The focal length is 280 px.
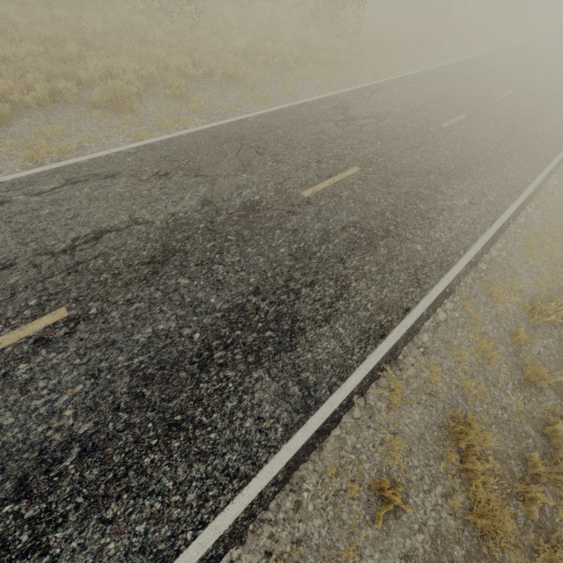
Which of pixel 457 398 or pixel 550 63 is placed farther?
pixel 550 63

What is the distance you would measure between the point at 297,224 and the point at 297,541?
5221 mm

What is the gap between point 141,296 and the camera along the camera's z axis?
462 cm

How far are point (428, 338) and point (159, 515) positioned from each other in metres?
5.07

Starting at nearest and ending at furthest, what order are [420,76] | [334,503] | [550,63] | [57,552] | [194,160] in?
[57,552] → [334,503] → [194,160] → [420,76] → [550,63]

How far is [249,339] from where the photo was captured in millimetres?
4574

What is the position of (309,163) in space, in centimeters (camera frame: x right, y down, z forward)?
(74, -317, 755)

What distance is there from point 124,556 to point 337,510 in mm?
2539

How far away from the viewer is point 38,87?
7.24m

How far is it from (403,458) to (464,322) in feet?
10.3

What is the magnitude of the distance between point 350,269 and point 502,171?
25.2 ft

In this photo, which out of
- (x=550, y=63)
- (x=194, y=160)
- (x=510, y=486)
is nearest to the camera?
(x=510, y=486)

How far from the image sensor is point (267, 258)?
5.53 m

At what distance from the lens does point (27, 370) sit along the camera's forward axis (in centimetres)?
376

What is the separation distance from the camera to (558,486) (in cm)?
441

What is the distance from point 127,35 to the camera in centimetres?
1013

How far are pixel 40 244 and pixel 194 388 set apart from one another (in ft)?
12.1

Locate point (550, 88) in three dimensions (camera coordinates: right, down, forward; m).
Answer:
(14.83, -10.65, 15.53)

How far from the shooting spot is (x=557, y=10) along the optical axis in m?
34.8

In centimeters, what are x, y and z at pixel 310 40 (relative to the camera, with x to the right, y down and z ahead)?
(139, -1137, 1330)

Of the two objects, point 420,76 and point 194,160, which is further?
point 420,76

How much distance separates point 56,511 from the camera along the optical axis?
3.11 m
